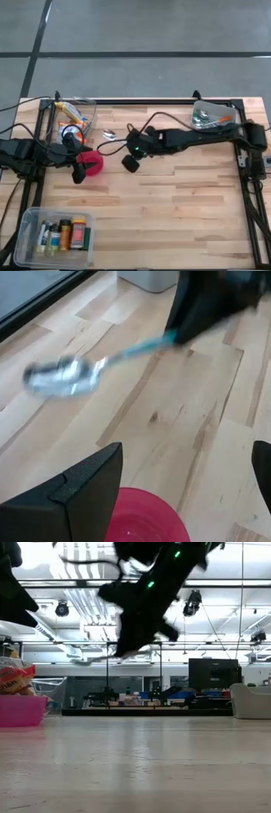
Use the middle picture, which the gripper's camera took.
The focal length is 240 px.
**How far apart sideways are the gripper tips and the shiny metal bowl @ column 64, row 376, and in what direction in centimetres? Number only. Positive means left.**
+8.9

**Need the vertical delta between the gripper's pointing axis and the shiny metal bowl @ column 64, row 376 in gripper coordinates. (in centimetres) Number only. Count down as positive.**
-1.4

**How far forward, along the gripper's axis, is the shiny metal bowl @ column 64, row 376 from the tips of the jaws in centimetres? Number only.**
9.0

